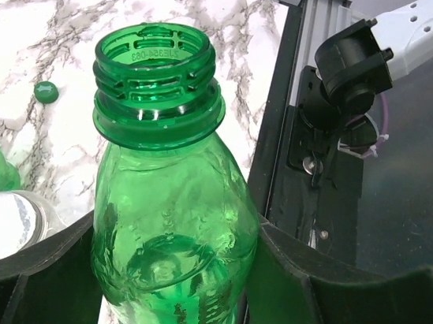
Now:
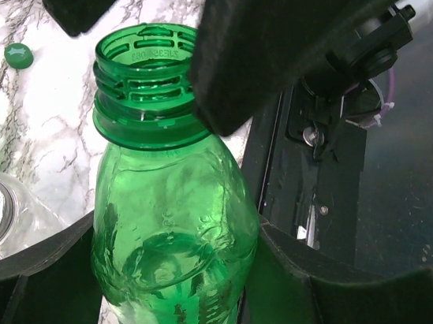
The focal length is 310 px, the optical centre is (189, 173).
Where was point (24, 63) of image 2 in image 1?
[50, 98]
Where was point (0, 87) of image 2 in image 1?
[28, 119]
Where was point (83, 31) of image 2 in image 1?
moved
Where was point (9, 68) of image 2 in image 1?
[37, 102]
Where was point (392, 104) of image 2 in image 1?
[386, 136]
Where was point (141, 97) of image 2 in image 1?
moved
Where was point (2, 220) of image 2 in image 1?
[34, 232]
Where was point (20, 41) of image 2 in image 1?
[48, 79]
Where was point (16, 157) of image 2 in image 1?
[39, 181]
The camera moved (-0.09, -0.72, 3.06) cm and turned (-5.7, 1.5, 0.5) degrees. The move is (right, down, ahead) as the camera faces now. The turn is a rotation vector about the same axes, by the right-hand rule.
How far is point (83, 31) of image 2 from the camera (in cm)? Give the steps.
In image 1: it moved, so can't triangulate
Depth by eye ≈ 8.6 cm
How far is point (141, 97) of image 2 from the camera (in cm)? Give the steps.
In image 1: it moved, so can't triangulate
Depth by eye ≈ 7.0 cm
